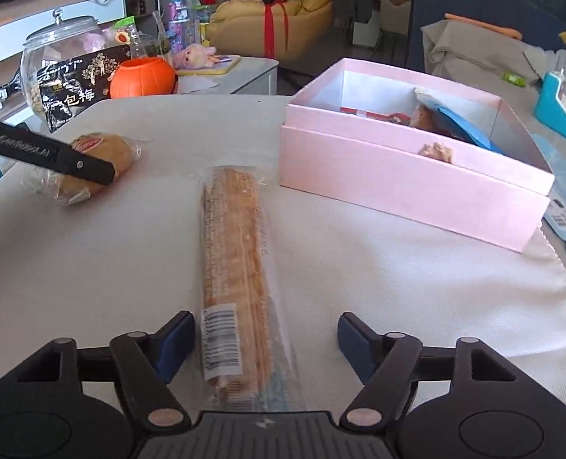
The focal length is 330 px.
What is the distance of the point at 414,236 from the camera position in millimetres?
217

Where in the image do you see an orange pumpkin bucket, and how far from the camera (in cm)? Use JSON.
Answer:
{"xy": [141, 78], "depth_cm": 58.8}

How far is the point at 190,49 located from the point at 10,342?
1.03 meters

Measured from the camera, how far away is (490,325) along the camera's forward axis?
16.1cm

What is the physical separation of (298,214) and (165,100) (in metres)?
0.30

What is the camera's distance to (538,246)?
0.687 ft

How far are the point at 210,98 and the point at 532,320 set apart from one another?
42.6 centimetres

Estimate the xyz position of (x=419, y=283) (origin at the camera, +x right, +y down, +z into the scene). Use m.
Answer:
(0.081, 0.032, 0.186)

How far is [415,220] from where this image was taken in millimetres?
229

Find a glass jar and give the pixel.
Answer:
[58, 44]

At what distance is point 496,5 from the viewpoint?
1184 millimetres

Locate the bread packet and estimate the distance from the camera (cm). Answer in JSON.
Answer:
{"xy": [118, 149], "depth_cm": 24.2}

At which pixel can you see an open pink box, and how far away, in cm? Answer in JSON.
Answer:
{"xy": [409, 170], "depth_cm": 20.9}

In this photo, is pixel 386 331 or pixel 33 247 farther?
pixel 33 247

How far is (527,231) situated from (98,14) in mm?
2493

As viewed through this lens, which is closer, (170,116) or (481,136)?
(481,136)

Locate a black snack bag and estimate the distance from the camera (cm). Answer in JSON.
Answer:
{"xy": [80, 85], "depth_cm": 62.9}

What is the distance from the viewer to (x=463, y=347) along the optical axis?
80 mm

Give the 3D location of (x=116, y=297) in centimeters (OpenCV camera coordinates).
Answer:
(-9.4, 3.8, 17.1)

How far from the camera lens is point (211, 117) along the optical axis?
365mm

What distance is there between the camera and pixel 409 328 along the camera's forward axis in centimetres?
16.3

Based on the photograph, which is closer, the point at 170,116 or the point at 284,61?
the point at 170,116
